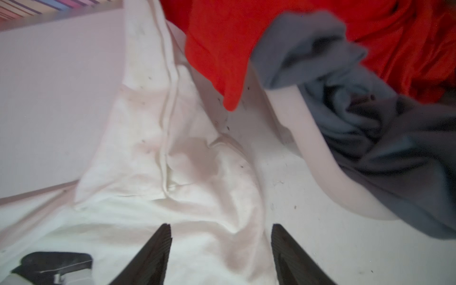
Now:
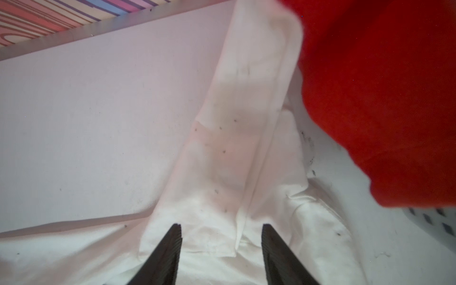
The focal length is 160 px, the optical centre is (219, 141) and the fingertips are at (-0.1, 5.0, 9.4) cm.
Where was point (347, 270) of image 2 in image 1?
[249, 192]
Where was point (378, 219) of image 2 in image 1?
[274, 157]
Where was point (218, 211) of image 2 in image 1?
[143, 155]
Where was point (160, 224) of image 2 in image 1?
[94, 173]
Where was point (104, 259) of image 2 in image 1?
[39, 218]
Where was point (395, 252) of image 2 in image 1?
[287, 179]
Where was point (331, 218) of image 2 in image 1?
[236, 156]
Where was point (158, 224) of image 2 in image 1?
[93, 174]
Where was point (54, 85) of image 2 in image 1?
out of view
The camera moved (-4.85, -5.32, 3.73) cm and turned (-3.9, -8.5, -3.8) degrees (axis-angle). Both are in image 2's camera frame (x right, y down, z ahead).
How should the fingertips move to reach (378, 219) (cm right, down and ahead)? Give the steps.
Same point in image 1: (274, 157)
Lens distortion: small
Without the rotation = (274, 157) rotated by (3.9, 8.5, 3.8) degrees = (301, 151)
Disparity in x = 301 − 378 = -77 px
Pixels from centre = 301 − 219 = 82 px
Depth = (focal length × move right − pixels from centre × move ahead) ÷ disparity = (160 × (-4.85) − 82 × 3.73) ÷ (-77) = (-776 − 305.86) ÷ (-77) = -1081.86 ÷ (-77) = 14.1 cm
Right of the camera ≈ 14.1 cm
Down from the camera ≈ 6.3 cm
Offset = (right, down, depth) − fingertips = (14.1, 6.3, 14.1) − (-0.1, 5.0, 9.4) = (14.2, 1.3, 4.7) cm
Is that point where the fingertips would close? no
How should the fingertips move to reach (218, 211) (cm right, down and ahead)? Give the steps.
Same point in image 1: (143, 155)
Lens distortion: small
Without the rotation = (143, 155) rotated by (3.9, 8.5, 3.8) degrees = (170, 140)
Disparity in y = 140 − 211 = -71 px
Pixels from centre = 140 − 141 = -1 px
Depth = (focal length × move down − pixels from centre × move ahead) ÷ disparity = (160 × (-5.32) − (-1) × 3.73) ÷ (-71) = (-851.2 − (-3.73)) ÷ (-71) = -847.47 ÷ (-71) = 11.9 cm
Right of the camera ≈ -0.1 cm
Down from the camera ≈ 4.9 cm
Offset = (right, down, depth) − fingertips = (-0.1, 4.9, 11.9) − (-0.1, 5.0, 9.4) = (0.0, -0.1, 2.5) cm
Is that point where the fingertips would close? no
